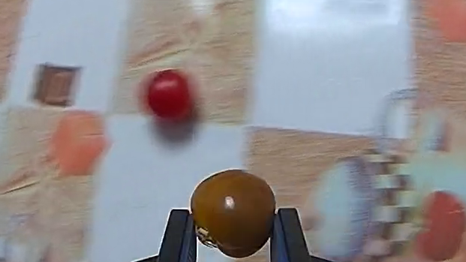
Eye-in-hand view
If the small brown-green fruit at 233,212 were picked up and set down right beside the red cherry tomato at 169,92, would it have moved mostly toward the camera or away from the camera?
1) toward the camera
2) away from the camera
2)
If you ran a tape measure from the lens to each object, which of the small brown-green fruit at 233,212 or the red cherry tomato at 169,92 would give the smaller reading?
1) the small brown-green fruit
2) the red cherry tomato
1)
